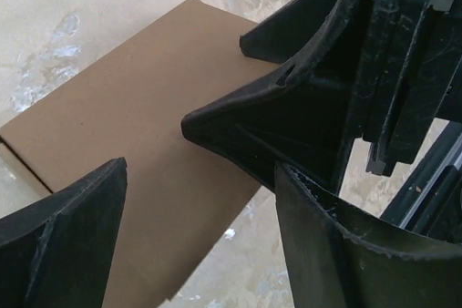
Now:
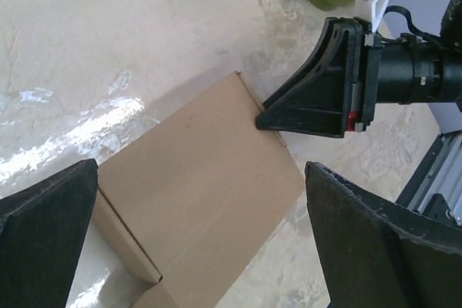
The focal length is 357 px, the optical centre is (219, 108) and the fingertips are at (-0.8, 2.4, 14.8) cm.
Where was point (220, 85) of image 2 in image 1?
[175, 13]
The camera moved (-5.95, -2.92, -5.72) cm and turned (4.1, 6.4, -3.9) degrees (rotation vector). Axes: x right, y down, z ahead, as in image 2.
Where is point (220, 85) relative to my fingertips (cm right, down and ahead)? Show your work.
Same point in image 1: (175, 13)
Lens distortion: small
Without the rotation = (175, 13) rotated by (-4.1, -6.4, 3.9) degrees = (141, 34)
Parallax in x = 141 - 220 = -79 px
Pixels from centre = 141 - 219 = -78 px
Depth = (focal length * move right - pixels from centre * move ahead) / parallax = (357 * (-5.95) - (-78) * (-5.72)) / (-79) = (-2124.15 - 446.16) / (-79) = -2570.31 / (-79) = 32.5 cm
Right of the camera = (x - centre x) * depth / focal length = (220 - 219) * 32.5 / 357 = 0.1 cm
Down from the camera = (y - centre y) * depth / focal length = (85 - 108) * 32.5 / 357 = -2.1 cm
Offset = (right, down, depth) - fingertips = (0.1, -2.1, 32.5) - (-0.8, 2.4, 14.8) = (0.9, -4.5, 17.7) cm
If I closed now, would that point be between the fingertips? no
